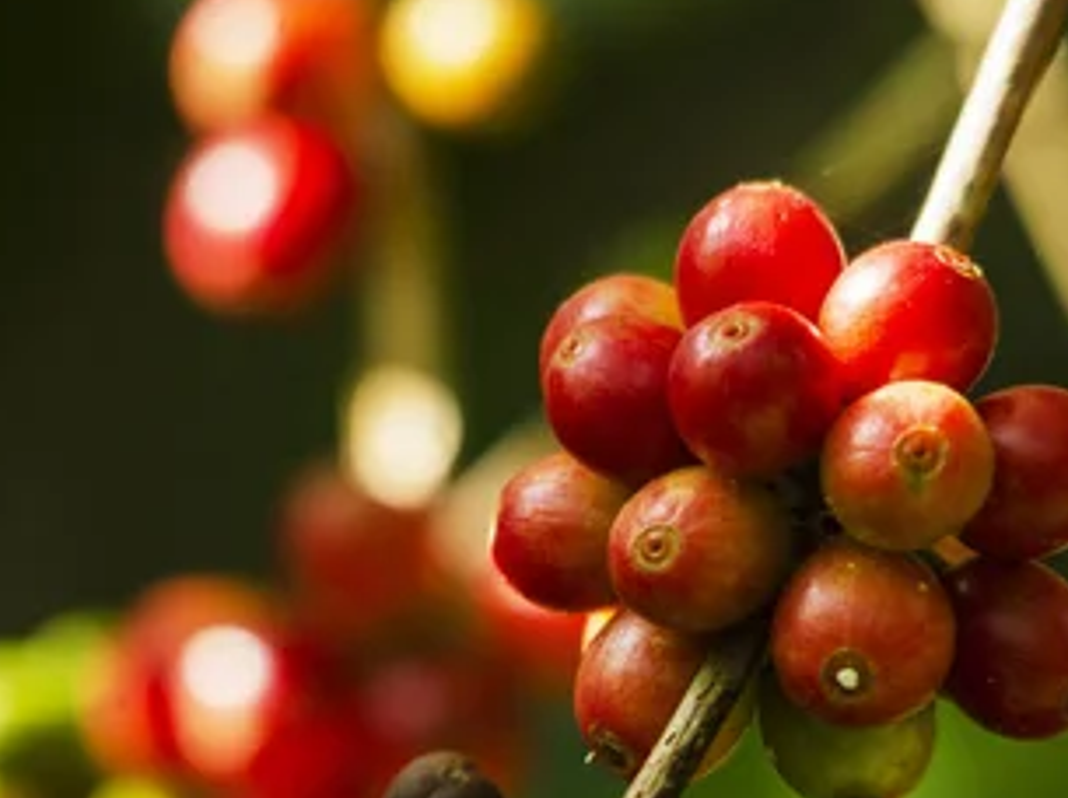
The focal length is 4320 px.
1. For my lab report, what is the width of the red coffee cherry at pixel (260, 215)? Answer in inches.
0.5 in
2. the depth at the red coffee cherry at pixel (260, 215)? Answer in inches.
12.6 in
